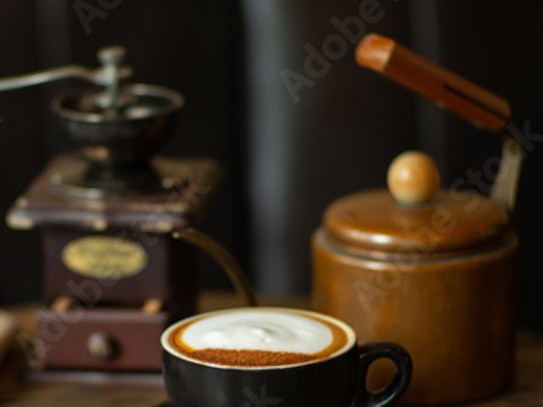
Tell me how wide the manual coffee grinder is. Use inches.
5.7
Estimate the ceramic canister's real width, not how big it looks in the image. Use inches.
6.0
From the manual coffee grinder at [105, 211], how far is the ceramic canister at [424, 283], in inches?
8.5
